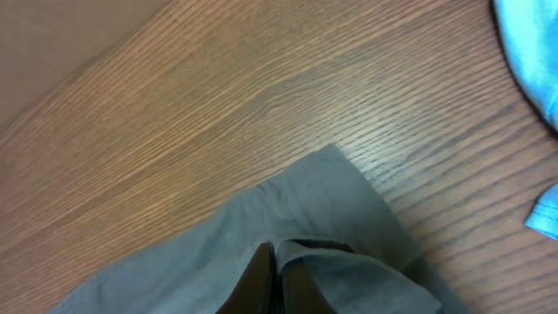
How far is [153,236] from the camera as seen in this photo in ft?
0.868

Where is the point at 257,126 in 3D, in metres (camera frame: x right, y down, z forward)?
(-0.016, -0.025, 0.248)

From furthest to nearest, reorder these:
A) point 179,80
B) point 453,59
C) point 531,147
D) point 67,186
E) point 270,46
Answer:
point 67,186 > point 179,80 > point 270,46 > point 453,59 > point 531,147

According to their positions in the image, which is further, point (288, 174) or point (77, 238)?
point (77, 238)

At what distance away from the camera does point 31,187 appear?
0.333 metres

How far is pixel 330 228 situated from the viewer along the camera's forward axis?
0.698 ft

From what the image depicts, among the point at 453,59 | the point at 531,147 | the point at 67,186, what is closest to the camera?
the point at 531,147

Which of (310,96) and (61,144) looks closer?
(310,96)

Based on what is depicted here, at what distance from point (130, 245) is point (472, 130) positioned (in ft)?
1.000

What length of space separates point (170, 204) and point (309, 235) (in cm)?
13.3

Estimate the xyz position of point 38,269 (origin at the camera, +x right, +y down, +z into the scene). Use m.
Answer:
(-0.260, 0.125, 0.307)

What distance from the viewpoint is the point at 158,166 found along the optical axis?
0.276 m

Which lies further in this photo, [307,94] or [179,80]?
[179,80]

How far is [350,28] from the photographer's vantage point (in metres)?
0.234

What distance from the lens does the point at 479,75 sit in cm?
19.7

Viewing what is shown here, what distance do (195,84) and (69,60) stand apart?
0.168 metres

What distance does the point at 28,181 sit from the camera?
0.337 m

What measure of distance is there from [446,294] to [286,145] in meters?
0.152

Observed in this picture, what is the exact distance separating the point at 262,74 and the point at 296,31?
1.87 inches

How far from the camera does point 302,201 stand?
0.223 metres

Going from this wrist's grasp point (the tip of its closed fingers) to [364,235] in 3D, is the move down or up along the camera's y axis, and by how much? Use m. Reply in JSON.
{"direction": "down", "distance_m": 0.022}

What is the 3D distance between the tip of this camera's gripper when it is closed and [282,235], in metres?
0.132

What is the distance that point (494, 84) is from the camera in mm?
193

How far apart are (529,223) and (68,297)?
39.8 centimetres

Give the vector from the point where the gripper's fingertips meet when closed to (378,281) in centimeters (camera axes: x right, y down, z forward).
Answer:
(7.0, 5.1, 9.8)

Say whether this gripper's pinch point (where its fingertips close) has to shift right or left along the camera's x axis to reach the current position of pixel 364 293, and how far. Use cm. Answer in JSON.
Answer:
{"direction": "right", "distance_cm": 6.0}

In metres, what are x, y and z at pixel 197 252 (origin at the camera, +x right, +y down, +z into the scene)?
(-0.069, 0.084, 0.245)
